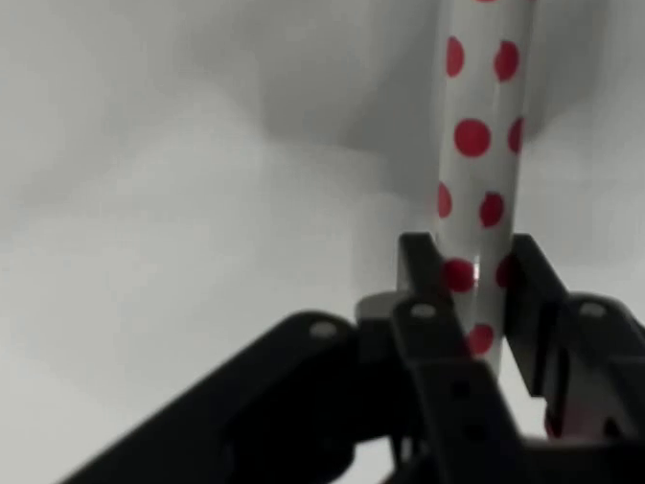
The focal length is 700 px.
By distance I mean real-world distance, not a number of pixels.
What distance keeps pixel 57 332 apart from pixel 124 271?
1.33 inches

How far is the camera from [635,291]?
0.722ft

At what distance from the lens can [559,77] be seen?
0.612ft

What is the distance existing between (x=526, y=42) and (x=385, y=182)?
2.76 inches

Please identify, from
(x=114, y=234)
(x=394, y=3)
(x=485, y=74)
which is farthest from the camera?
(x=114, y=234)

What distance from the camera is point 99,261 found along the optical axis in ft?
0.714

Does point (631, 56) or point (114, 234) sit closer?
point (631, 56)

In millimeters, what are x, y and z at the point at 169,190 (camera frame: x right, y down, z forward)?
(-45, -15, 205)

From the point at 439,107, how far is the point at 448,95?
4.4 centimetres

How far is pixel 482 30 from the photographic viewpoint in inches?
5.46

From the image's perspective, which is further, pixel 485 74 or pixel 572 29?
pixel 572 29

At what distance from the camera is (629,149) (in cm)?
19.6

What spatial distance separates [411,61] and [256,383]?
0.110 m

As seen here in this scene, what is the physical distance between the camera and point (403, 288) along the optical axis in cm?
14.7

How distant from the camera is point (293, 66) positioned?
18.6cm

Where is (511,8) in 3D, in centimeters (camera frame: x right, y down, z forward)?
(3.7, -4.6, 13.7)

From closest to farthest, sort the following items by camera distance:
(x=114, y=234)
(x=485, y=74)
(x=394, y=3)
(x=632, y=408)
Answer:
(x=632, y=408)
(x=485, y=74)
(x=394, y=3)
(x=114, y=234)

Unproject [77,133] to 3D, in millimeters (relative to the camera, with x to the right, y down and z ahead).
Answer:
(-68, -30, 197)

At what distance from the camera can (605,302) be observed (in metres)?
0.130

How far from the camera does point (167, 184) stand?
0.669 ft

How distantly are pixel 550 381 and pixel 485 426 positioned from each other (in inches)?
1.96

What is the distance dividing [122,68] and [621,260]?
157 millimetres
